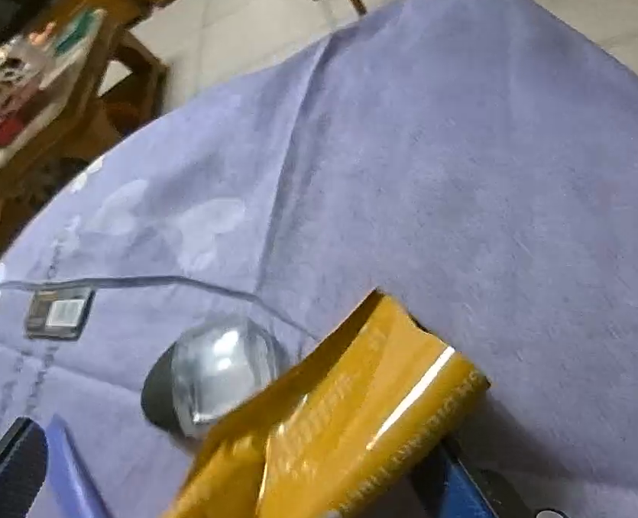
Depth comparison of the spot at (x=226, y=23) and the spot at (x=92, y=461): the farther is the spot at (x=226, y=23).
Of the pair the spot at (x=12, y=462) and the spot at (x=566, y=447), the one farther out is the spot at (x=566, y=447).
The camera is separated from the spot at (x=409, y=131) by 7.7 inches.
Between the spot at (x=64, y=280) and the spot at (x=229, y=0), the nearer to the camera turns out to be the spot at (x=64, y=280).
